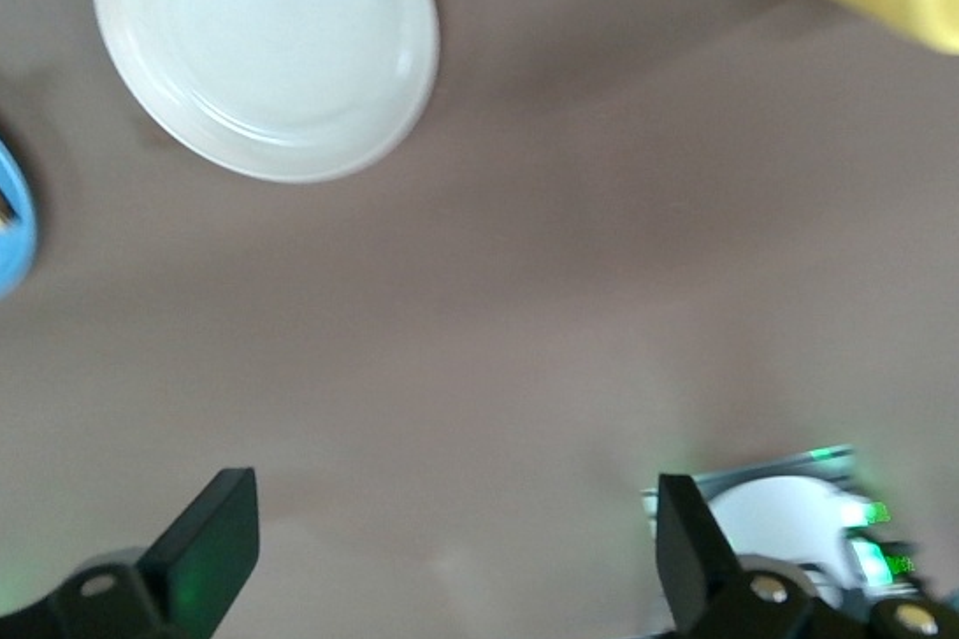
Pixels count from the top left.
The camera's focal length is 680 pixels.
1. How much lateral travel brings the tool tip in line with the cream-white plate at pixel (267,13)? Answer in a sentence.
In the left-right direction, the cream-white plate is displaced from the claw by 13.5 centimeters left.
2. On the wrist camera, does the arm need to shift up or down to be pointed dead at the cream-white plate? Answer in a sentence.
To line up on the cream-white plate, the camera view shows the gripper should go up.
3. Tool tip moves 40 centimeters along its heading. Still short of the cream-white plate afterwards?
No
